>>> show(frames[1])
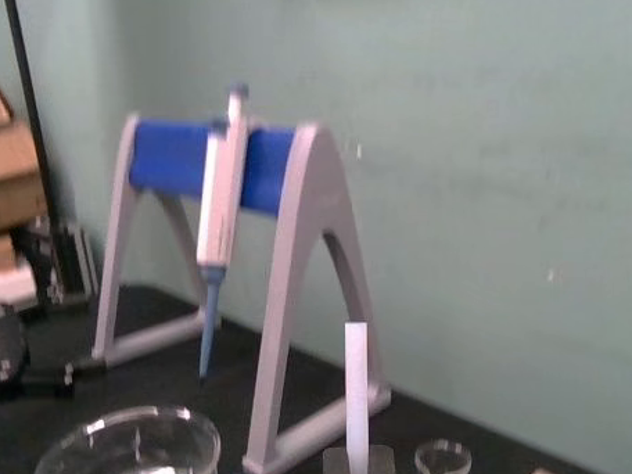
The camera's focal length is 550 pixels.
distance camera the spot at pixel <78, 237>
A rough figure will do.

1610 millimetres

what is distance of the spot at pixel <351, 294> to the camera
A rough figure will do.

476 millimetres

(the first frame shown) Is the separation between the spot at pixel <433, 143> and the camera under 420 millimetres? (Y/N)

N

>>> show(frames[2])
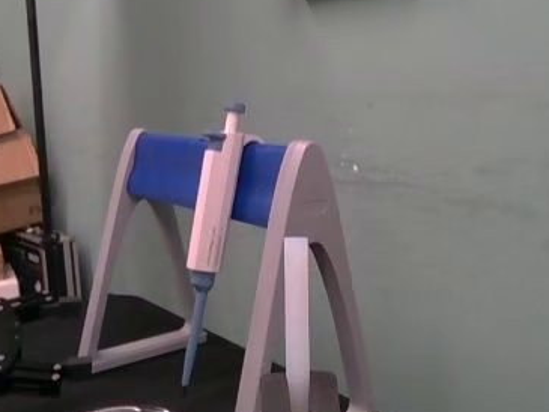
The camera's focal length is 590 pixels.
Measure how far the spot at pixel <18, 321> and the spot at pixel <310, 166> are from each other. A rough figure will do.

266 millimetres

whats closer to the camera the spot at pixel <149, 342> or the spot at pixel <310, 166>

the spot at pixel <310, 166>

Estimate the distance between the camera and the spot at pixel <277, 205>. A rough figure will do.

459 millimetres

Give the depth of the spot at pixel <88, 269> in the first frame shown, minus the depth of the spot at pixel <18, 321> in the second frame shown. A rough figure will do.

1198 millimetres

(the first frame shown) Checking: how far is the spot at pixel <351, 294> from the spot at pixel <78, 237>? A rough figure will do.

1349 millimetres

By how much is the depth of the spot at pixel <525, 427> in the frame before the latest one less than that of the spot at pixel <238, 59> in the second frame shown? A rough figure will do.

323 millimetres

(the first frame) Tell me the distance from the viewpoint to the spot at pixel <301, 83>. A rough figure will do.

909 millimetres

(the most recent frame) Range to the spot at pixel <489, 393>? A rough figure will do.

790 millimetres

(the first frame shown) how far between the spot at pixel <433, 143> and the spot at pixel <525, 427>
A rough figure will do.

422 millimetres

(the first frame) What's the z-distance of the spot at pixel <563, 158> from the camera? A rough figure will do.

641 millimetres

